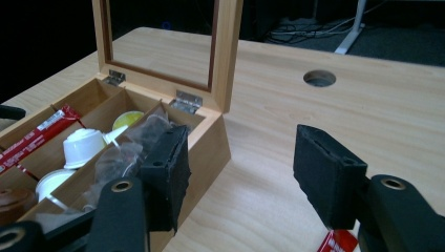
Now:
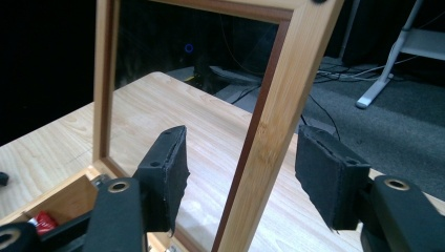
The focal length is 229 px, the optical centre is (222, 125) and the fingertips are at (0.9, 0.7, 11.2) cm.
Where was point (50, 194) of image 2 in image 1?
[70, 92]
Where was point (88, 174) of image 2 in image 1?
[98, 77]
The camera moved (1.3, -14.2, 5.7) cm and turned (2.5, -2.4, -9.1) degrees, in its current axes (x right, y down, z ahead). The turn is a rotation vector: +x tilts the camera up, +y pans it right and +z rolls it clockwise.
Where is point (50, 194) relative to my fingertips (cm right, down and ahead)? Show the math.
Same point in image 1: (70, 92)
Lens distortion: small
Without the rotation = (70, 92) rotated by (-2.5, 2.4, 9.1) degrees = (91, 81)
Parallax in y = 81 − 194 = -113 px
Pixels from centre = 81 − 125 = -44 px
Depth = (focal length × move down − pixels from centre × move ahead) ÷ parallax = (229 × (-14.2) − (-44) × 5.7) ÷ (-113) = (-3251.8 − (-250.8)) ÷ (-113) = -3001 ÷ (-113) = 26.6 cm
Right of the camera ≈ -20.1 cm
Down from the camera ≈ 8.1 cm
From the fingertips = (right, down, depth) − fingertips = (-20.1, 8.1, 26.6) − (0.9, 0.7, 11.2) = (-21.0, 7.4, 15.4) cm
Between the fingers? no
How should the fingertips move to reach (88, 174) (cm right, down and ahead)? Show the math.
Same point in image 1: (98, 77)
Lens distortion: small
Without the rotation = (98, 77) rotated by (-2.5, 2.4, 9.1) degrees = (119, 71)
Parallax in y = 71 − 174 = -103 px
Pixels from centre = 71 − 125 = -54 px
Depth = (focal length × move down − pixels from centre × move ahead) ÷ parallax = (229 × (-14.2) − (-54) × 5.7) ÷ (-103) = (-3251.8 − (-307.8)) ÷ (-103) = -2944 ÷ (-103) = 28.6 cm
Right of the camera = (x − centre x) × depth ÷ focal length = (88 − 222) × 28.6 ÷ 229 = -16.7 cm
Down from the camera = (y − centre y) × depth ÷ focal length = (174 − 125) × 28.6 ÷ 229 = 6.1 cm
From the fingertips = (right, down, depth) − fingertips = (-16.7, 6.1, 28.6) − (0.9, 0.7, 11.2) = (-17.6, 5.4, 17.4) cm
Between the fingers? no
